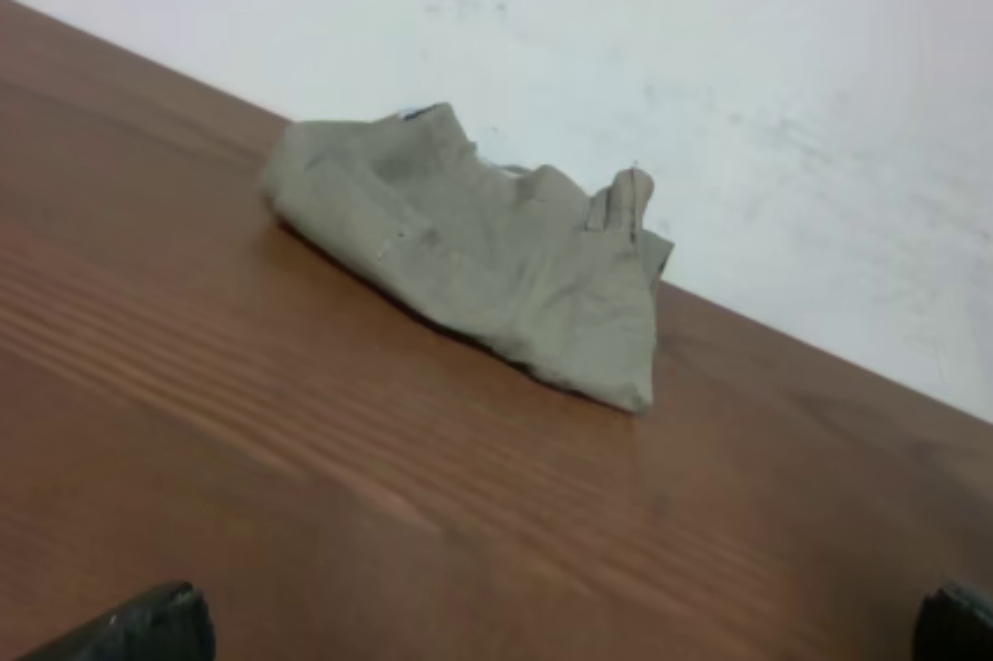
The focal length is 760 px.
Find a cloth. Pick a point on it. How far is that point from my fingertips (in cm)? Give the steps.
Where the fingertips would meet: at (561, 623), depth ≈ 9.5 cm
Cloth: at (525, 260), depth ≈ 46.2 cm
Forward = object depth - fingertip depth = 46.2 - 9.5 = 36.7 cm
Right of the fingertips ≈ -2.6 cm
Down from the fingertips ≈ -9.3 cm
Distance = sqrt(forward^2 + right^2 + down^2) = sqrt(36.7^2 + (-2.6)^2 + (-9.3)^2) = 37.9 cm
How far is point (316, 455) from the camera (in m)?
0.335
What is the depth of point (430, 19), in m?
0.561
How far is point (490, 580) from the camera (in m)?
0.314
